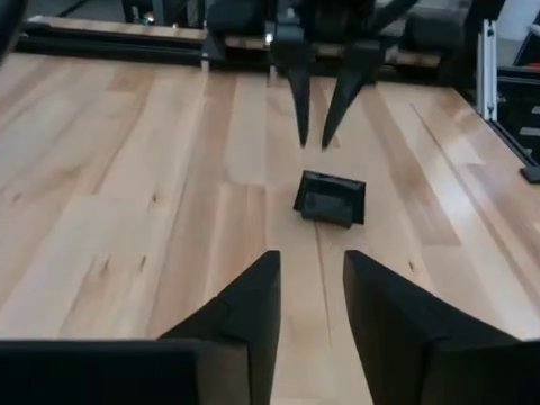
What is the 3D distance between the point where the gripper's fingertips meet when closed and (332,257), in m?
0.195

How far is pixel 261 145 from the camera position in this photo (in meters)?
0.421

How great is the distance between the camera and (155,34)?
66.3 cm

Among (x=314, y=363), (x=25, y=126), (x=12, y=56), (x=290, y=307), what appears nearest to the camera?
(x=314, y=363)

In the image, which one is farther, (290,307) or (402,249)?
(402,249)

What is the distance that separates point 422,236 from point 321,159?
0.460ft

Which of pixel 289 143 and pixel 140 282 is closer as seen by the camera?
pixel 140 282

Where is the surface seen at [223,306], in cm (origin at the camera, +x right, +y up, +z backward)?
(-0.9, -2.0, -7.0)

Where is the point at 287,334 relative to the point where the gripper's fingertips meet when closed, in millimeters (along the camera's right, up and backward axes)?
(-2, -69, -134)

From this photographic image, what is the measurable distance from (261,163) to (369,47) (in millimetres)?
174

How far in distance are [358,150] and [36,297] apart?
342 millimetres

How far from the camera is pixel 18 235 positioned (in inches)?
11.50

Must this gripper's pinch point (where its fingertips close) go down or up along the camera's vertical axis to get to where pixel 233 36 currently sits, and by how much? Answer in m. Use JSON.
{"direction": "up", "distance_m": 0.146}

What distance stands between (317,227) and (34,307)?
8.67 inches

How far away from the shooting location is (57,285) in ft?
0.854

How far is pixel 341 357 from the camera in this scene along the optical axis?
9.21 inches

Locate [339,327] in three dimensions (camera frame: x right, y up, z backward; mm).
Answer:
(48, -87, -249)

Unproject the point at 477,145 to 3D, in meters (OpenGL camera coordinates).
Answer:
(0.268, 0.073, -0.459)

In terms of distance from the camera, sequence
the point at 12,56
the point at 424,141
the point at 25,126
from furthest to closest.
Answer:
1. the point at 12,56
2. the point at 424,141
3. the point at 25,126

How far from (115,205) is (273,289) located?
0.923 ft

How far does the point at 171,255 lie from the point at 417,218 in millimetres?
227

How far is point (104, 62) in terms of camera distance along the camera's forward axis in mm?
564

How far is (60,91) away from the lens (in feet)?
1.583

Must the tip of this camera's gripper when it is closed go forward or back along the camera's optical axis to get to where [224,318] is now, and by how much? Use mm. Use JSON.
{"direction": "back", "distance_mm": 44}

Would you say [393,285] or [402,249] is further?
[402,249]

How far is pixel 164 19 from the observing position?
187.0 cm

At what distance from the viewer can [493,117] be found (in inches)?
20.39
